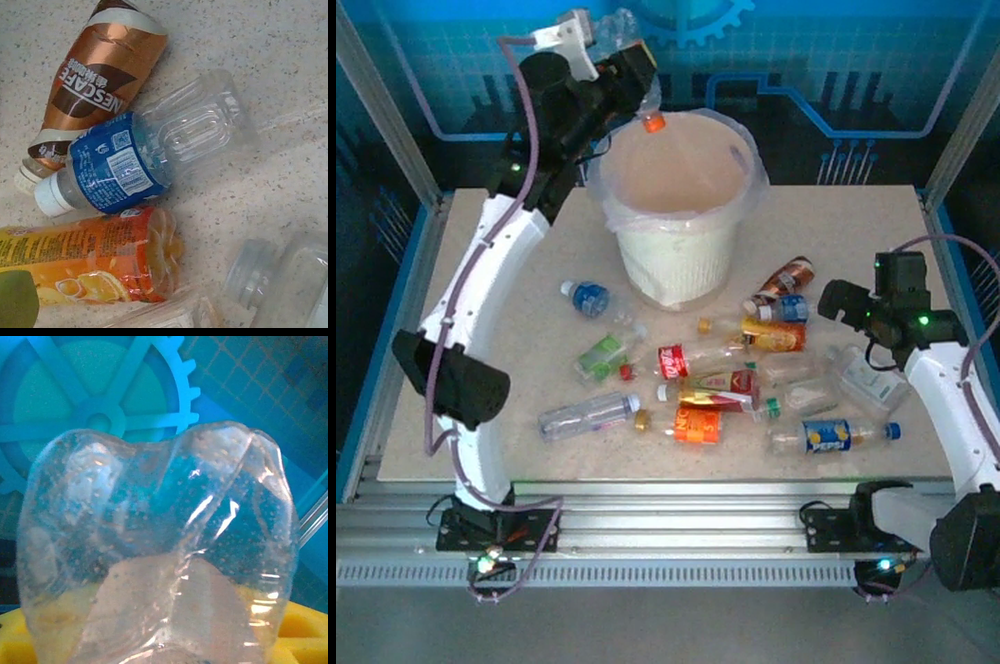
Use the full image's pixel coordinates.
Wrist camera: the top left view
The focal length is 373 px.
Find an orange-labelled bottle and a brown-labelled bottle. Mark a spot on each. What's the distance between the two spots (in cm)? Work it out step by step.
Orange-labelled bottle: pixel (69, 261), depth ≈ 22.7 cm
Brown-labelled bottle: pixel (102, 62), depth ≈ 26.0 cm
Difference across the image ≈ 13.1 cm
Depth difference = 26.0 − 22.7 = 3.3 cm
Distance = √(difference across the image² + depth difference²) = √(13.1² + 3.3²) = 13.5 cm
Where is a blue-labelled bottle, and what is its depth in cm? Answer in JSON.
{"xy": [145, 152], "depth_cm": 23.4}
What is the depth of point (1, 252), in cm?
24.3
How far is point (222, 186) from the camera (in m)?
0.279
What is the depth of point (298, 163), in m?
0.271
